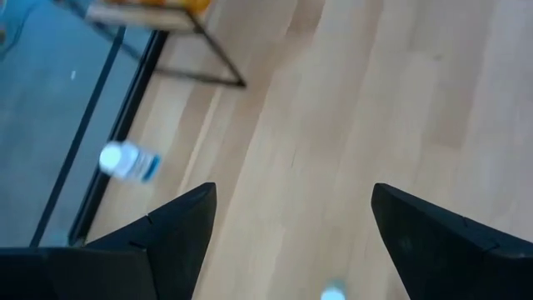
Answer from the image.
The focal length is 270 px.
How far into the scene is the shelf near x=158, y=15, counting from the camera, in centimetres? Use a full sentence. -> The camera sees the shelf at a depth of 31.7 cm.
How far into the scene is the light wooden tabletop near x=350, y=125, counting from the camera, in centimetres? Use a full sentence. -> The camera sees the light wooden tabletop at a depth of 38.8 cm.
How far into the scene is the white-capped bottle, counting from the camera, in centimetres? Use a full sentence. -> The camera sees the white-capped bottle at a depth of 40.0 cm.
teleop here, will the white-capped bottle fit between the pads at 10 cm open? Write 1 for yes and 0 for no. -> 1
how long the white-capped bottle in real life
(Unit: centimetres) Use a full sentence. -> Measured end to end, the white-capped bottle is approximately 9.0 cm.
Taking depth into account, what's the distance between the shelf and the white-capped bottle near x=126, y=161, in centimetres? Use a full sentence. -> The actual distance between the shelf and the white-capped bottle is close to 21.1 cm.
